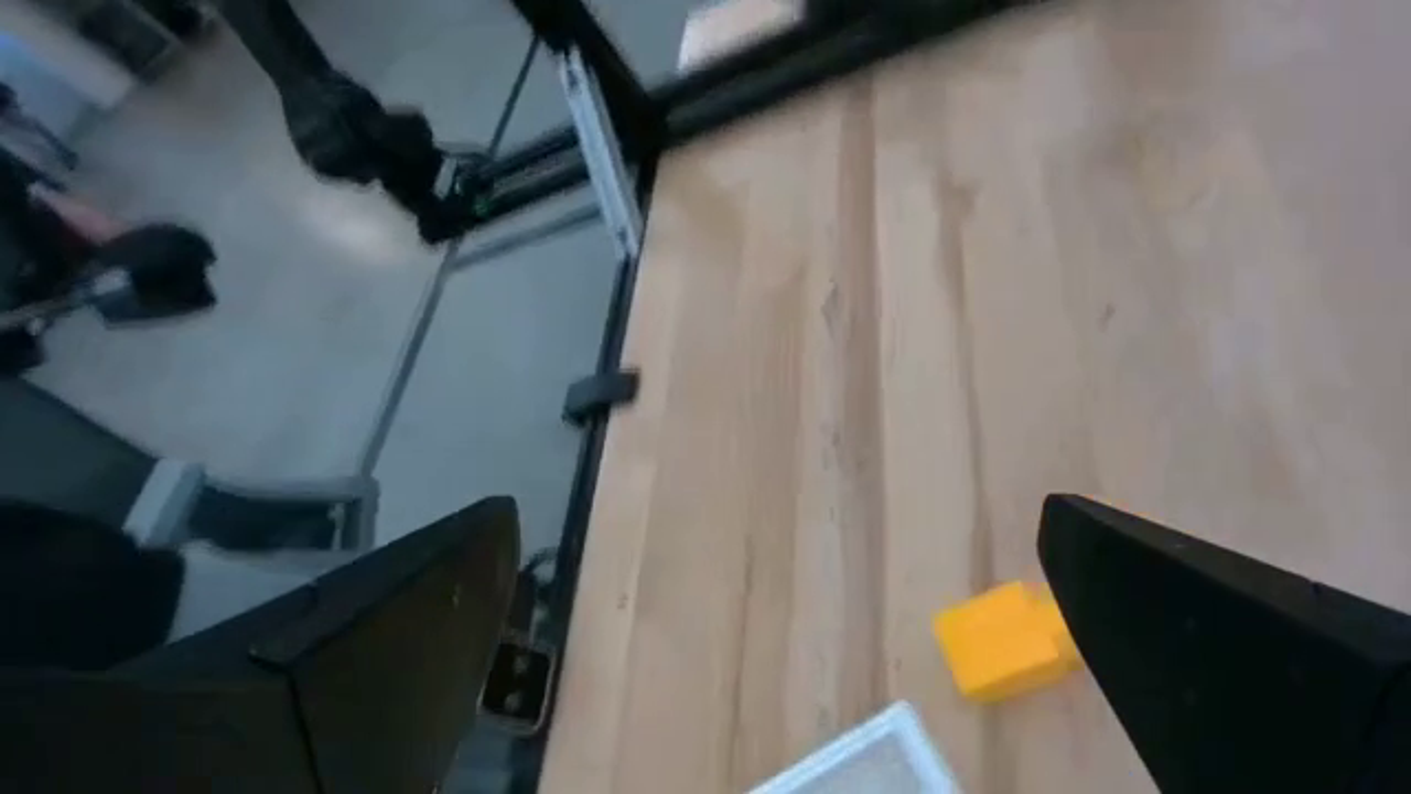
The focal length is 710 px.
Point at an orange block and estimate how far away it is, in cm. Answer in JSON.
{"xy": [1002, 636], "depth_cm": 25.7}
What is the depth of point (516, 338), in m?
2.062
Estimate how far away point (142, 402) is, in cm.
340.5
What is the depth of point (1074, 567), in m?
0.097
